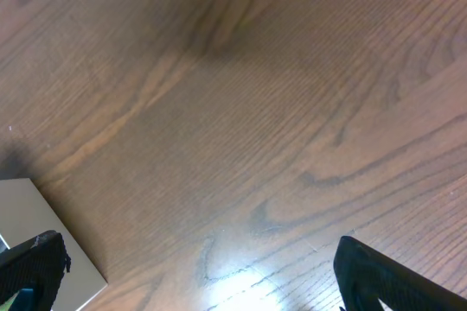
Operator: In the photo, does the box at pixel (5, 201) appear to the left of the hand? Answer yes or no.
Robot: yes
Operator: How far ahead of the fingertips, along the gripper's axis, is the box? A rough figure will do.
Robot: about 8 in
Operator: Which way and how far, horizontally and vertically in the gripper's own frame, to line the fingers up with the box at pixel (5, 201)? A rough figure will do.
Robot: left by 9 in, down by 5 in
